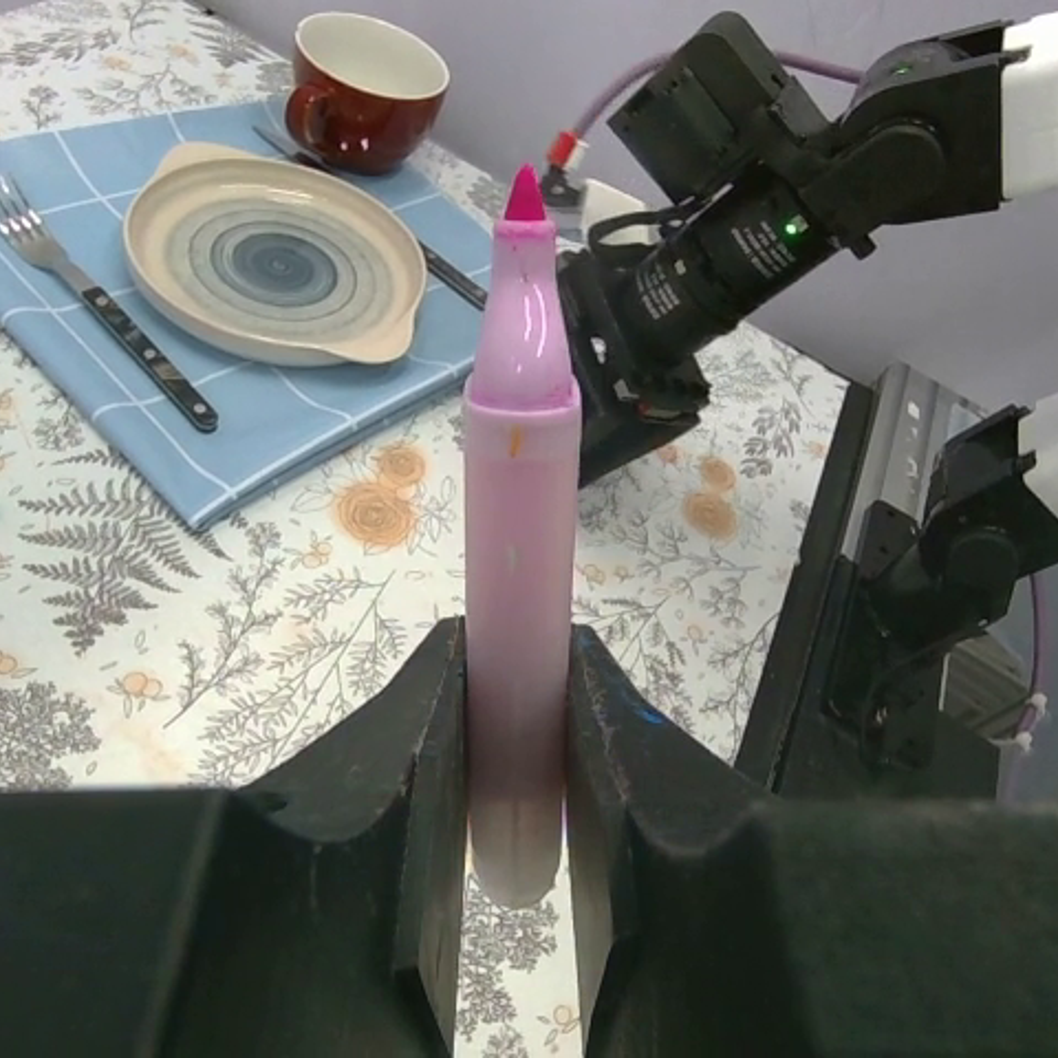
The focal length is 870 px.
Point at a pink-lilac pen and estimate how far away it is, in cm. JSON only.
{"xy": [521, 391], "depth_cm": 9.8}
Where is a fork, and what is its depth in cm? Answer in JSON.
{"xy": [20, 221], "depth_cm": 50.9}
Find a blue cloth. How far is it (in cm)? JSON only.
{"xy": [285, 419], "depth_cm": 48.7}
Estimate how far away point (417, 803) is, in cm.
7.6
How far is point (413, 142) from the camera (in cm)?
64.3
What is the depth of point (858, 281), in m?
0.714
